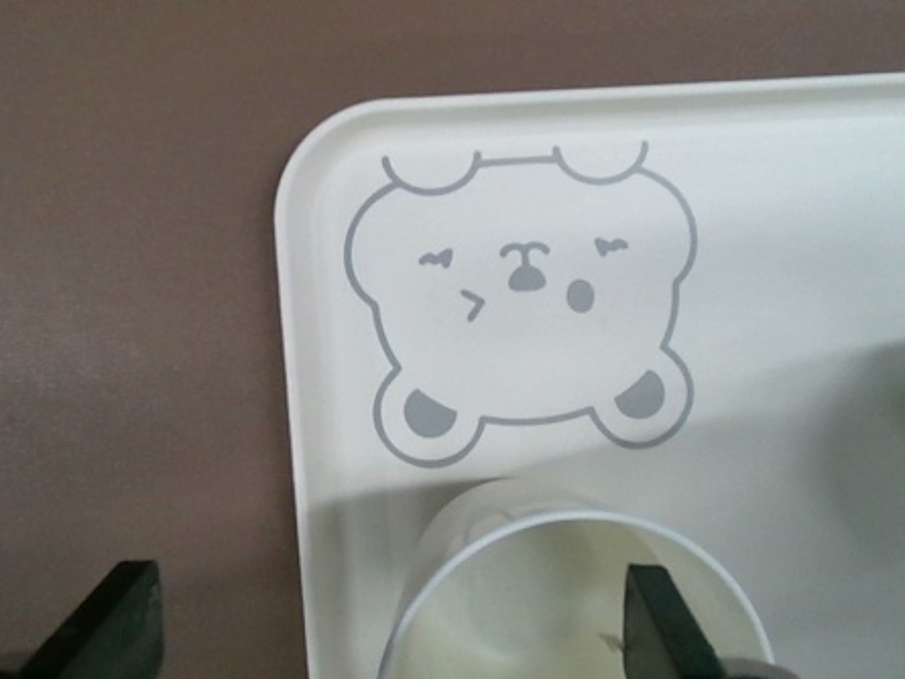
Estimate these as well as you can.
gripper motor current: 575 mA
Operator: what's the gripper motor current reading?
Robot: the gripper motor current is 575 mA.
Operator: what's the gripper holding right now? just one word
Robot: nothing
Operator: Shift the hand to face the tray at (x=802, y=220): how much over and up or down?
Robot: 11.8cm right; 8.2cm up
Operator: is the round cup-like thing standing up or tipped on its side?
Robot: it's standing upright with its open top facing the camera.
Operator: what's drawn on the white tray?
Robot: it's a simple grey outline of a bear, which looks upside down from here.
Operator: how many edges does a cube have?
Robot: a cube has 12 edges.
